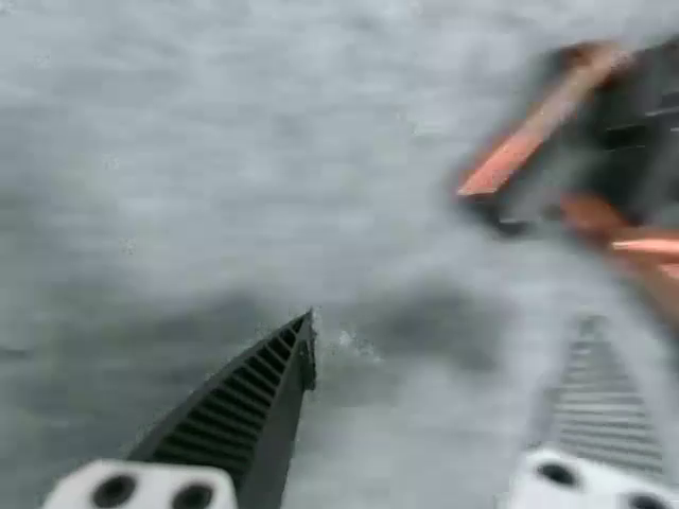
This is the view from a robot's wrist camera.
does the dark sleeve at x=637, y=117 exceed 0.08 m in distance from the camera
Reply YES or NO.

YES.

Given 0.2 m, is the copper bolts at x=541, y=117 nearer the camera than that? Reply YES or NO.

YES.

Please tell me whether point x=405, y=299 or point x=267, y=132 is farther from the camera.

Point x=267, y=132.

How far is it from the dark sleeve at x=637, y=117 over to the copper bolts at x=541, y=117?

0.026 m.

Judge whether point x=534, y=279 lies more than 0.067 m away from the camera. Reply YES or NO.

YES.

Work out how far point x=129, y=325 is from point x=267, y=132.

0.080 m.

